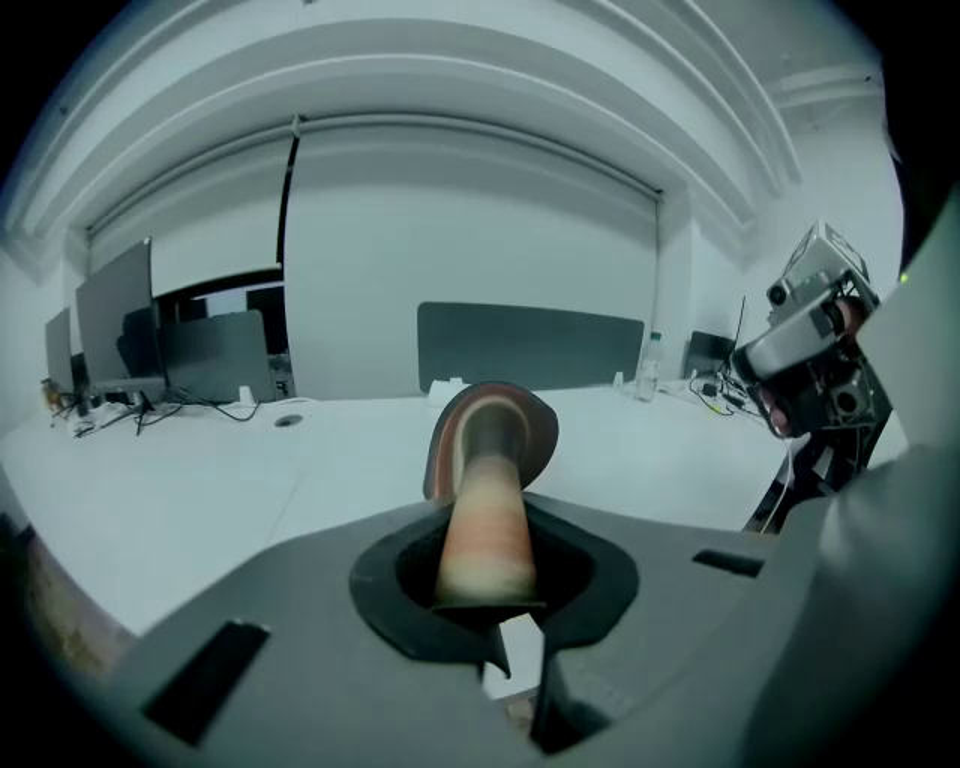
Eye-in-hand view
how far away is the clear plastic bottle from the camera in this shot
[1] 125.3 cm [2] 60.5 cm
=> [2]
